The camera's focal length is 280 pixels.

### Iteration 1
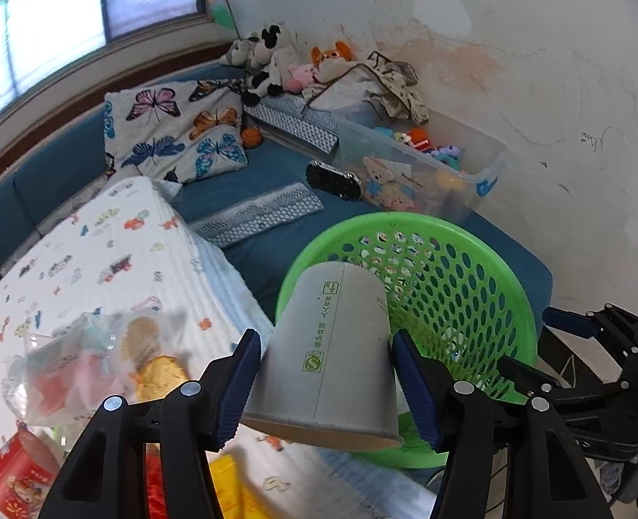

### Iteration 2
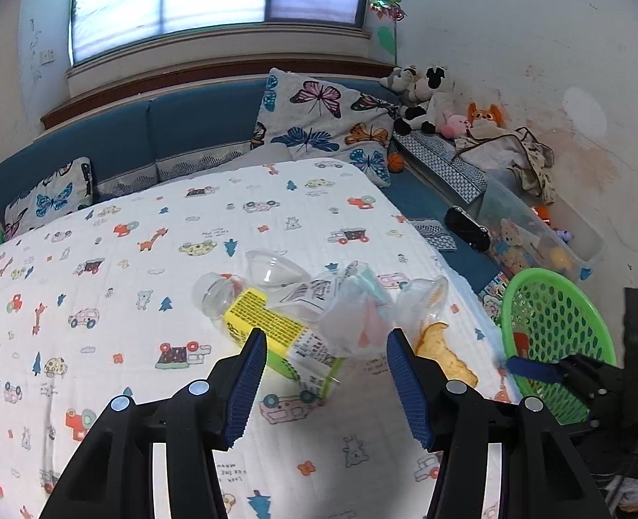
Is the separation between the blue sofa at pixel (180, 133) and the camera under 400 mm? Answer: No
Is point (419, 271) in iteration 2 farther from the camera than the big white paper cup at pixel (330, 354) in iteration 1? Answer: Yes
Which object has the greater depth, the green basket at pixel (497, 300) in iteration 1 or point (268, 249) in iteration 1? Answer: Point (268, 249) in iteration 1
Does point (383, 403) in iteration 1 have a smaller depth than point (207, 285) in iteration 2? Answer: Yes
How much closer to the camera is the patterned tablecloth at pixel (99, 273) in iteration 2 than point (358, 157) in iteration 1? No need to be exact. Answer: 435 mm
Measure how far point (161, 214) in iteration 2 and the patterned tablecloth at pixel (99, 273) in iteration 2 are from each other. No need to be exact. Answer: About 134 mm
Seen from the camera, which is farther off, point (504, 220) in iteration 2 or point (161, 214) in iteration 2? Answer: Point (504, 220) in iteration 2
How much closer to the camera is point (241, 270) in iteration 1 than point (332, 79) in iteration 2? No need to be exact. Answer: 466 mm
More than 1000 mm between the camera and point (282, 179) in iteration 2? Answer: No
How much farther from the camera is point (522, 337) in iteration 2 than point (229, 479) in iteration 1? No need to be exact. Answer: 241 mm
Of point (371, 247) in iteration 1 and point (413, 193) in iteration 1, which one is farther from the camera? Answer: Point (413, 193) in iteration 1
